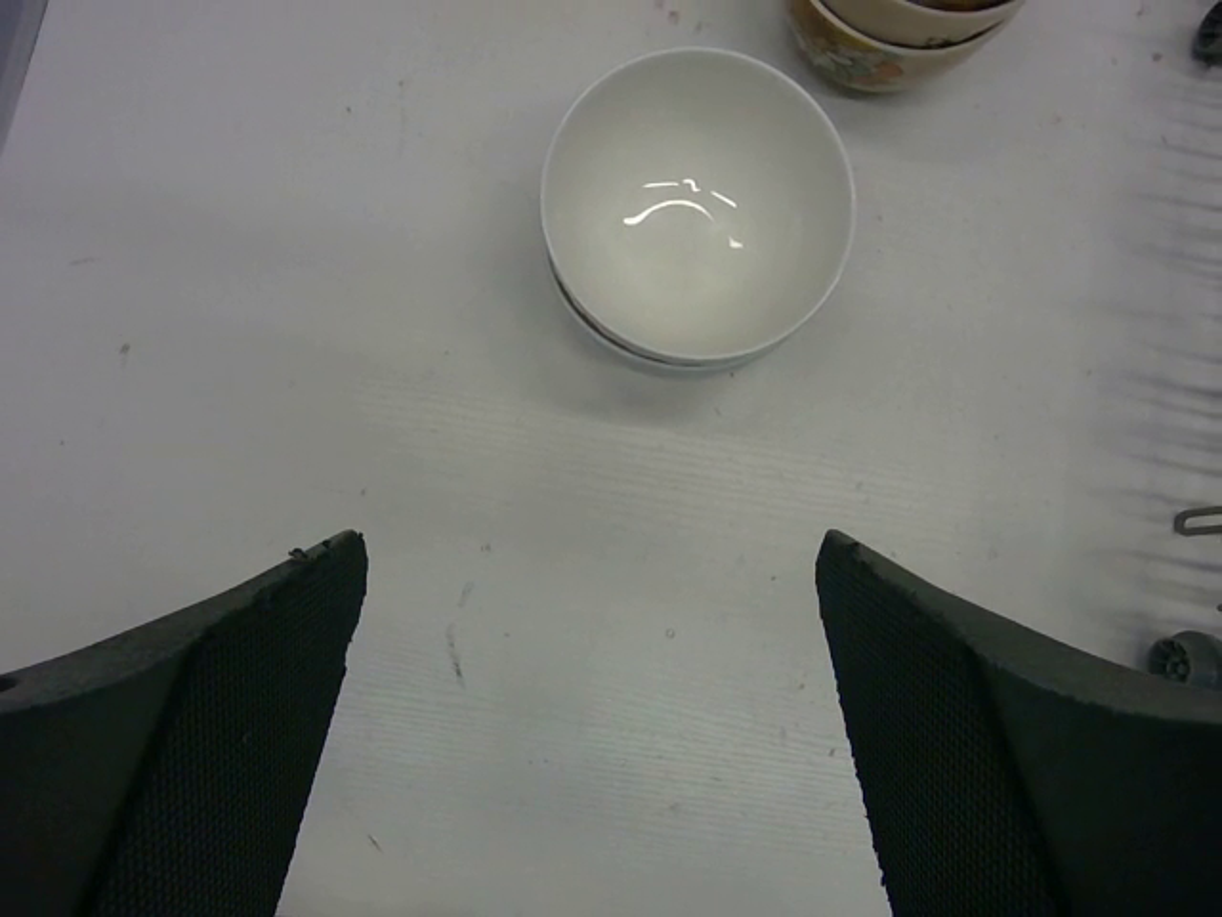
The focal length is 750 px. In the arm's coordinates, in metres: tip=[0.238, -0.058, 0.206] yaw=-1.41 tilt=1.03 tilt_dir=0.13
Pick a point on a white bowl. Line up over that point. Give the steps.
White bowl: pixel (697, 180)
Spot straight below the gripper: (577, 599)
Error right in the picture ≈ 0.053 m
Error up in the picture ≈ 0.188 m
Picture right, in the arm's axes = (cos(yaw), sin(yaw)) = (cos(-1.41), sin(-1.41)) = (0.160, -0.987)
Picture up, in the arm's axes = (-sin(yaw), cos(yaw)) = (0.987, 0.160)
Move = error right * picture right + error up * picture up = 0.053 * (0.160, -0.987) + 0.188 * (0.987, 0.160) = (0.194, -0.022) m
New position = tip + move = (0.238, -0.058) + (0.194, -0.022) = (0.432, -0.080) m
Length of the move = sqrt(0.194^2 + (-0.022)^2) = 0.195 m
Lined up before moving (within 0.02 m)? 0.195 >= 0.02, so no
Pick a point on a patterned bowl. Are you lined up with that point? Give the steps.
Patterned bowl: pixel (860, 62)
Spot straight below the gripper: (577, 599)
Error right in the picture ≈ 0.126 m
Error up in the picture ≈ 0.241 m
Picture right, in the arm's axes = (cos(yaw), sin(yaw)) = (cos(-1.41), sin(-1.41)) = (0.160, -0.987)
Picture up, in the arm's axes = (-sin(yaw), cos(yaw)) = (0.987, 0.160)
Move = error right * picture right + error up * picture up = 0.126 * (0.160, -0.987) + 0.241 * (0.987, 0.160) = (0.258, -0.086) m
New position = tip + move = (0.238, -0.058) + (0.258, -0.086) = (0.496, -0.144) m
Length of the move = sqrt(0.258^2 + (-0.086)^2) = 0.272 m
Lined up (within 0.02 m)? 0.272 >= 0.02, so no
